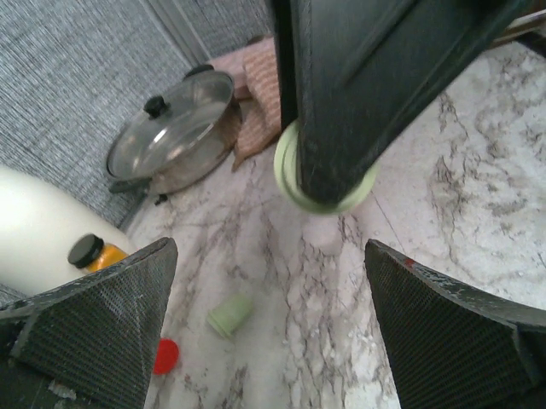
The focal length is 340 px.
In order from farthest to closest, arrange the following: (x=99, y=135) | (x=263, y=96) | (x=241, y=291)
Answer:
(x=99, y=135) → (x=263, y=96) → (x=241, y=291)

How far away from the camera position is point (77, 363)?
0.077m

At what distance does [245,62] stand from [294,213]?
10.65 inches

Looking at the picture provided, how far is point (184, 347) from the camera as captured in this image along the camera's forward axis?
0.372 meters

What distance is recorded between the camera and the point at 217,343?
35.6cm

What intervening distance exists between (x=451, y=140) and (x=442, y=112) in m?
0.053

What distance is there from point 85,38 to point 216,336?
1.910ft

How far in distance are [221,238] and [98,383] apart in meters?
0.371

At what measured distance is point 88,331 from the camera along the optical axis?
0.082m

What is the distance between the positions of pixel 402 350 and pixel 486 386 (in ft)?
0.135

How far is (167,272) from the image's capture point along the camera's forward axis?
139 mm

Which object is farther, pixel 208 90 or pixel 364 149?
pixel 208 90

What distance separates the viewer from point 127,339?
4.04 inches

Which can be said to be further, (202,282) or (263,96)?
(263,96)

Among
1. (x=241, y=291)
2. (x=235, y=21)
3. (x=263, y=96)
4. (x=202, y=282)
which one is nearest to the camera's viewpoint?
(x=241, y=291)

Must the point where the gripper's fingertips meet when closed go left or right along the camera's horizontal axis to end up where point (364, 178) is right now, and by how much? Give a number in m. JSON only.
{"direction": "right", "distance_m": 0.037}

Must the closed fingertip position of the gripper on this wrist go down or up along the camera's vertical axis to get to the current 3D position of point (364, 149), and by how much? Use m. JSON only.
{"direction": "up", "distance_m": 0.036}

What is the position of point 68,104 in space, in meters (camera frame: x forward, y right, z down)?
(0.579, -0.357, -0.178)

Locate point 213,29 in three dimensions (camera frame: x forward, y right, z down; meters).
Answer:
(0.750, -0.134, -0.399)

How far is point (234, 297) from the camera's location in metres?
0.352

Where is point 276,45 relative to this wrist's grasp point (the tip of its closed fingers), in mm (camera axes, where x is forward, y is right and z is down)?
(0, 8, -90)

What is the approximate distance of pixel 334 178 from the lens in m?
0.106

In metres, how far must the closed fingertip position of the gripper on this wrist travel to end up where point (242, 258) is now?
0.272

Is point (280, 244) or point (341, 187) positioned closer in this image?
point (341, 187)

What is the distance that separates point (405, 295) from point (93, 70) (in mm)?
697

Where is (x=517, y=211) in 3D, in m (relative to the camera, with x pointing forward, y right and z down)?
(0.301, 0.223, 0.005)

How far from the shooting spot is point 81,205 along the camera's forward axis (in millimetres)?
453
